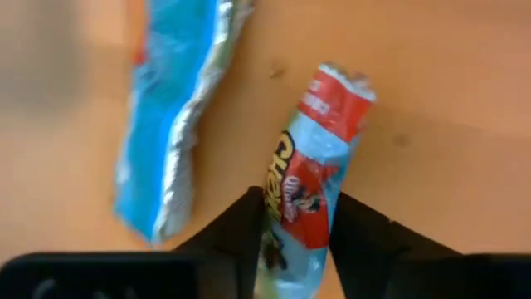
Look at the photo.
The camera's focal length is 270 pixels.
Input: To shift the view from the blue-and-silver bar at [169, 108] toward the red-and-blue granola bar at [319, 158], should the camera pan left or right?
Output: Right
Input: Pulling a blind down over this picture from the top, which disappears first: the blue-and-silver bar at [169, 108] or the red-and-blue granola bar at [319, 158]?
Output: The blue-and-silver bar
Input: If the blue-and-silver bar at [169, 108] should be pushed away from the red-and-blue granola bar at [319, 158], do the fingers go on its right or left side in the camera image?
Output: Right
